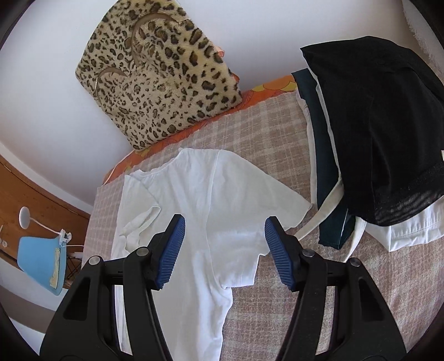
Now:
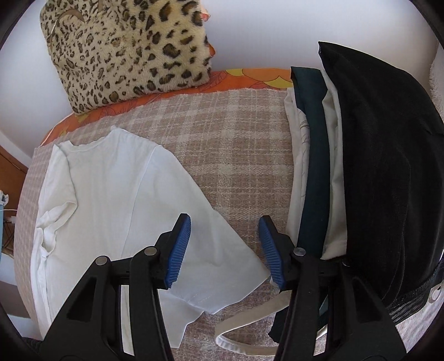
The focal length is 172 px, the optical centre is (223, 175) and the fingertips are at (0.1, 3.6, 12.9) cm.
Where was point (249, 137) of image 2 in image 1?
[279, 128]
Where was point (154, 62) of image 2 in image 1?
[198, 96]
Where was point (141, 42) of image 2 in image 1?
[183, 84]
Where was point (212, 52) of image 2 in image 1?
[237, 79]
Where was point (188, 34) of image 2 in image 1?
[216, 70]
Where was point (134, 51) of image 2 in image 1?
[179, 91]
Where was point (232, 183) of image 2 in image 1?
[275, 158]
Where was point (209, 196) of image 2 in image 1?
[263, 169]
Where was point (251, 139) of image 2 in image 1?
[281, 129]
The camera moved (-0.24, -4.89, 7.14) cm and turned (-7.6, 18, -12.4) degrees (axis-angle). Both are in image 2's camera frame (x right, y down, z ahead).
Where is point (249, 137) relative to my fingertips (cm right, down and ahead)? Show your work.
Same point in image 1: (279, 128)
Lens distortion: small
Without the rotation = (279, 128) rotated by (7.6, -18, 12.4) degrees = (235, 113)
Shift in y = 113 - 137 = -24 px
Pixels from centre = 113 - 175 = -62 px
Depth = (focal length · move down - pixels from centre · move ahead) / shift = (172 · (-4.89) - (-62) · 7.14) / (-24) = (-841.08 - (-442.68)) / (-24) = -398.4 / (-24) = 16.6 cm
Right of the camera ≈ 2.6 cm
Down from the camera ≈ -3.8 cm
From the fingertips = (right, down, depth) - fingertips = (2.6, -3.8, 16.6) - (0.1, 3.6, 12.9) = (2.5, -7.4, 3.7) cm
Between the fingers? no
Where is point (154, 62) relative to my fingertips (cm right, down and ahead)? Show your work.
Same point in image 1: (198, 96)
Lens distortion: too large to triangulate
Estimated depth ≈ 18.9 cm
Right of the camera ≈ -9.7 cm
Down from the camera ≈ -15.9 cm
From the fingertips = (right, down, depth) - fingertips = (-9.7, -15.9, 18.9) - (0.1, 3.6, 12.9) = (-9.8, -19.5, 6.0) cm
Between the fingers? no
